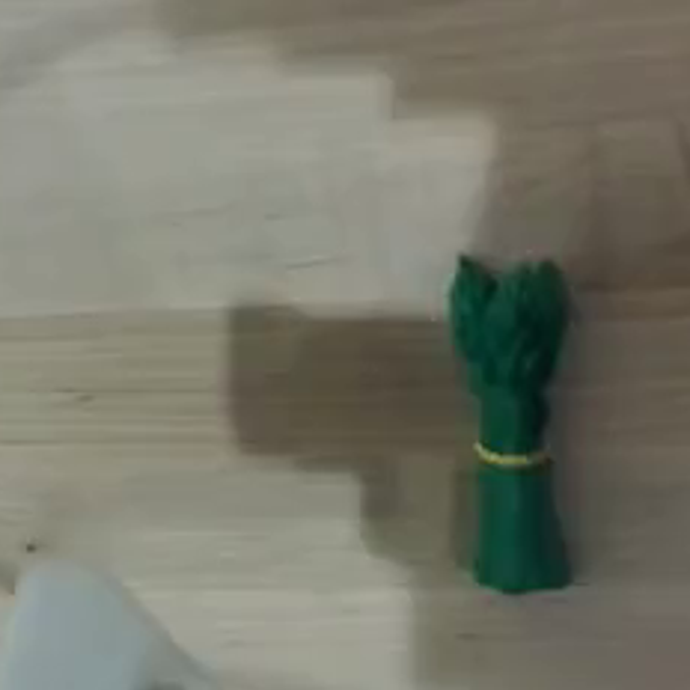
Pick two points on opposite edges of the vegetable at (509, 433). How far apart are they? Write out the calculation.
Actual span ≈ 9.3 cm
Endpoints: (508, 265), (511, 592)
Span in the image = √((511 - 508)² + (592 - 265)²) = 327 px
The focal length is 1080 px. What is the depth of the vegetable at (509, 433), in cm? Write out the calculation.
Distance = focal length × actual span / span in the image = 1080 × 9.3 / 327 = 30.7 cm
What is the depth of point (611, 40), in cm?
31.0
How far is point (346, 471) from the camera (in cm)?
33.4
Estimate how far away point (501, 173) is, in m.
0.318
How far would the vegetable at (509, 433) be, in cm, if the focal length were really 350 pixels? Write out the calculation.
Distance = focal length × actual span / span in the image = 350 × 9.3 / 327 = 10.0 cm
